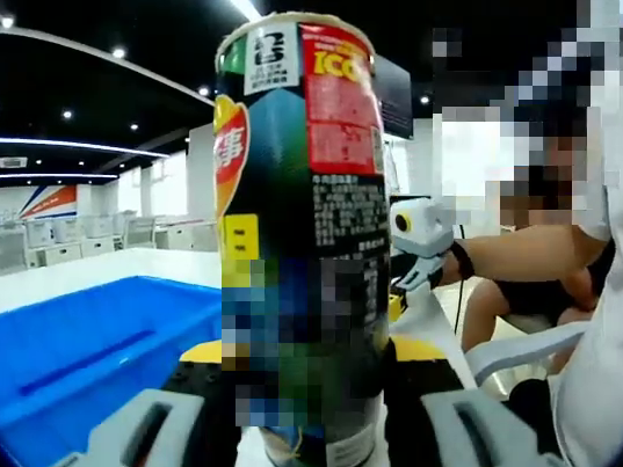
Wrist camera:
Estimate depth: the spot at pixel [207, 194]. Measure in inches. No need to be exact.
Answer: Approximately 160 in.
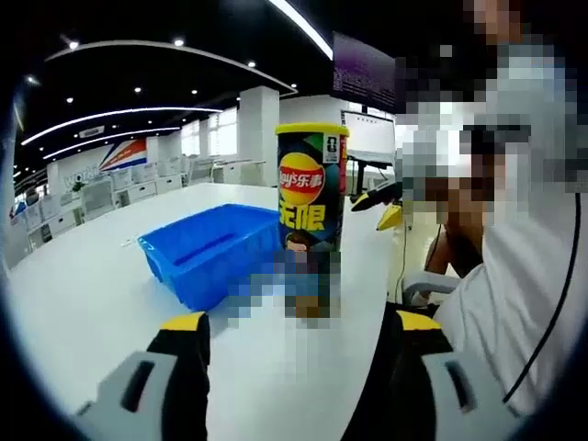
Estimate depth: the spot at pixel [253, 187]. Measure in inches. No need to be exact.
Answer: Approximately 38 in.
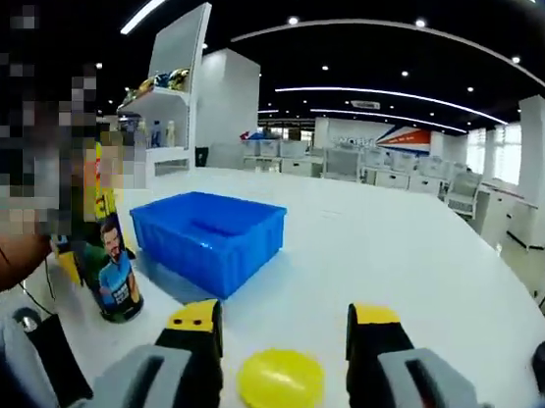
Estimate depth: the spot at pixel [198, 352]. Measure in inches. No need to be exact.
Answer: Approximately 2 in.
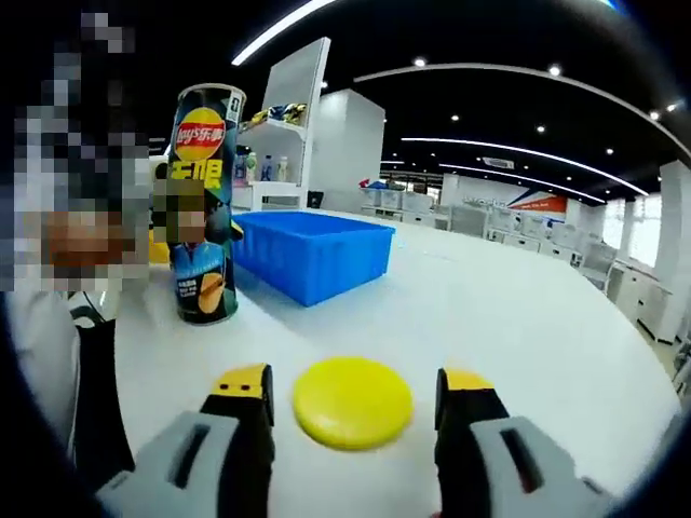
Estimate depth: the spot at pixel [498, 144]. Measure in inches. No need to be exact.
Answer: Approximately 147 in.
